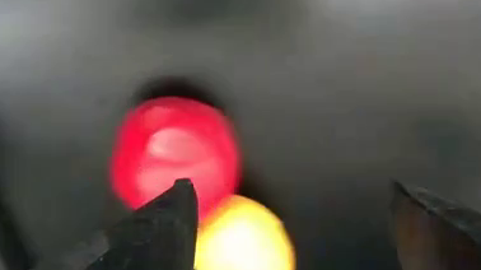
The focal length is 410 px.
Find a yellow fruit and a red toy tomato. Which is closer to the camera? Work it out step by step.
Yellow fruit: pixel (244, 250), depth ~ 24.1 cm
Red toy tomato: pixel (176, 144), depth ~ 20.2 cm
Depths: 20.2 < 24.1
Closer: red toy tomato
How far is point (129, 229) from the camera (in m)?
0.075
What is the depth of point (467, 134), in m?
0.283
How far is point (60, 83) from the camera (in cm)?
23.7
